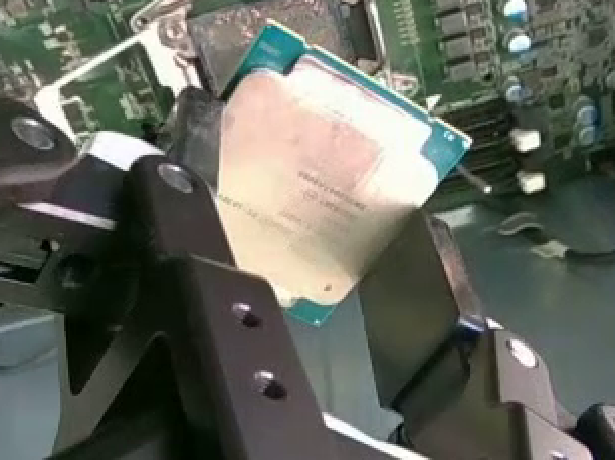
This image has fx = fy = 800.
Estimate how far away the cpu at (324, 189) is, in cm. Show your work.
Physical size ≈ 4.0 cm
Endpoints: (219, 123), (393, 232)
Size in the image = √((393 − 219)² + (232 − 123)²) = 205 px
Depth = focal length × physical size ÷ size in the image = 800 × 4.0 ÷ 205 = 15.6 cm
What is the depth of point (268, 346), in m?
0.08
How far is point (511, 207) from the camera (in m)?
0.35
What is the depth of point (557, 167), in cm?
34.3
